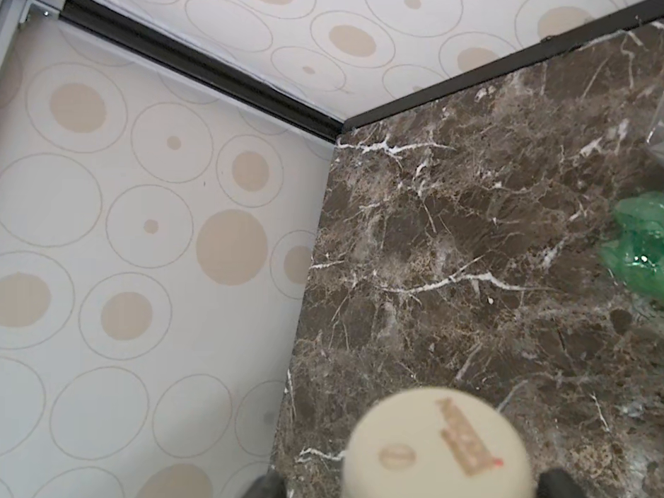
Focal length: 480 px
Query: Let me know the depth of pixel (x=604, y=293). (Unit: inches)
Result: 12.8 inches
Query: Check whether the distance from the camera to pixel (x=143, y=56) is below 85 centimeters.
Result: yep
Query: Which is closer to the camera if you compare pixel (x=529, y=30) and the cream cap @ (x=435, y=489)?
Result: the cream cap @ (x=435, y=489)
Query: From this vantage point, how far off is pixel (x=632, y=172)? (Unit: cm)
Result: 32.5 centimeters
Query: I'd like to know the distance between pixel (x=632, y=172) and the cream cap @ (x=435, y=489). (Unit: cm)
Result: 34.0 centimeters
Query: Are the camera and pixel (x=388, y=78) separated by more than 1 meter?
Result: nope
